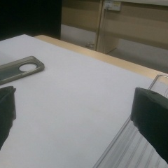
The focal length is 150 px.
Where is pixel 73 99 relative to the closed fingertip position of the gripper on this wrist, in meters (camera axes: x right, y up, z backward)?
(-0.014, -0.025, -0.206)

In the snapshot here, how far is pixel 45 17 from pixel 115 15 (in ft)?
2.387

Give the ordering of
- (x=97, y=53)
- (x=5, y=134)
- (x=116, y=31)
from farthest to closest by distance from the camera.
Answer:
(x=116, y=31), (x=97, y=53), (x=5, y=134)

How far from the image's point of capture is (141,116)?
97mm

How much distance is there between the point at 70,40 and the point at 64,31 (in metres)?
0.384

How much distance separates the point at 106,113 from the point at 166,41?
4.883ft

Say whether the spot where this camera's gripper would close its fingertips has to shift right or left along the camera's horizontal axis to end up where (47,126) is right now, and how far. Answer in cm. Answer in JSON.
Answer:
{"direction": "left", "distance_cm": 5.3}

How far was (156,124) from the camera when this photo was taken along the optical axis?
0.282ft

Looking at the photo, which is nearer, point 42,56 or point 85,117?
point 85,117

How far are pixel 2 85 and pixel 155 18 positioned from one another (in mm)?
1533

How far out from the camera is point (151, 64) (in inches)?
80.03

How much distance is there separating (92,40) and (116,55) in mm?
520

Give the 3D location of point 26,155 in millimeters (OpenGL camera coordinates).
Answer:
(-81, -102, -207)

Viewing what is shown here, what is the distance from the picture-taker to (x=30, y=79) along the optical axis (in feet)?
1.181

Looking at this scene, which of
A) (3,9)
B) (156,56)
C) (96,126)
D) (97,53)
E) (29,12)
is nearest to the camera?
(96,126)

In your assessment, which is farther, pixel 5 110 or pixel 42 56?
pixel 42 56

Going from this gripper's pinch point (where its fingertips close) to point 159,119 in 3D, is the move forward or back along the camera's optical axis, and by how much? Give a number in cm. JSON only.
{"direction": "back", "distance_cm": 2.8}

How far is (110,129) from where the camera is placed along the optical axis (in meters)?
0.264

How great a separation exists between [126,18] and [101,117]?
155.1 cm

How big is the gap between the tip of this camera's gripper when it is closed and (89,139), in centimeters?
15.4

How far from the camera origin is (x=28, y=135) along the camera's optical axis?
0.763 ft

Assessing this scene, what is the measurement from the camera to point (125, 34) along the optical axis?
1693 mm

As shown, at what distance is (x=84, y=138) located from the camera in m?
0.244

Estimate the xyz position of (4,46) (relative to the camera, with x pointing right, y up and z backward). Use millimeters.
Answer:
(-284, 135, -508)

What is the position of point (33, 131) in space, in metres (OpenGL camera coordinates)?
(-0.083, -0.079, -0.240)

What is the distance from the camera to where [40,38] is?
0.660 metres

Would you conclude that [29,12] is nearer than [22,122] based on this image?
No
